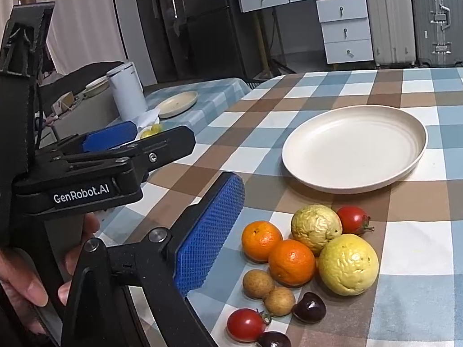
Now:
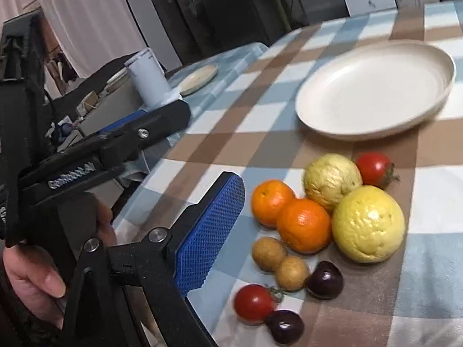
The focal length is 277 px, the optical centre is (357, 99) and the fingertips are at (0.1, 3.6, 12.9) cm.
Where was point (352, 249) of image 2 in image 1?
[336, 284]
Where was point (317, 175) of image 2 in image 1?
[306, 221]
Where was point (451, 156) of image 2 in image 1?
[417, 213]
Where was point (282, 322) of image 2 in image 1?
[273, 341]
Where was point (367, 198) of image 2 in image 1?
[350, 243]
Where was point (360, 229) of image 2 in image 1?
[344, 268]
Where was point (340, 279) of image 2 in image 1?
[323, 307]
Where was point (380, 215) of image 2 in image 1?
[361, 258]
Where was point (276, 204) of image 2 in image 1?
[266, 242]
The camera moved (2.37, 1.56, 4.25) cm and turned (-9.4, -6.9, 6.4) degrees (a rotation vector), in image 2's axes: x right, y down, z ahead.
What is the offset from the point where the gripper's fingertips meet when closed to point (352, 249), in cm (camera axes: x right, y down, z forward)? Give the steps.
Match in image 1: (336, 284)
Lens distortion: significant, but it mostly cancels in the depth
With the camera's turn undone = (336, 284) rotated by (9.4, 6.9, -6.4) degrees = (386, 224)
Disparity in x = 386 − 352 = 34 px
Pixels from centre = 386 − 357 = 29 px
Depth = (focal length × move right − pixels from centre × move ahead) ÷ disparity = (277 × 2.37 − 29 × 4.25) ÷ 34 = (656.49 − 123.25) ÷ 34 = 533.24 ÷ 34 = 15.7 cm
Right of the camera ≈ -0.3 cm
Down from the camera ≈ 9.6 cm
From the fingertips = (right, down, depth) − fingertips = (-0.3, 9.6, 15.7) − (0.1, 3.6, 12.9) = (-0.4, 6.0, 2.8) cm
Is that point where the fingertips would close? no
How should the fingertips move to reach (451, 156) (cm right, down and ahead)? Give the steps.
Match in image 1: (417, 213)
Lens distortion: too large to triangulate
Depth by eye ≈ 23.8 cm
Right of the camera ≈ 8.5 cm
Down from the camera ≈ 5.2 cm
From the fingertips = (right, down, depth) − fingertips = (8.5, 5.2, 23.8) − (0.1, 3.6, 12.9) = (8.4, 1.6, 10.9) cm
Is that point where the fingertips would close? no
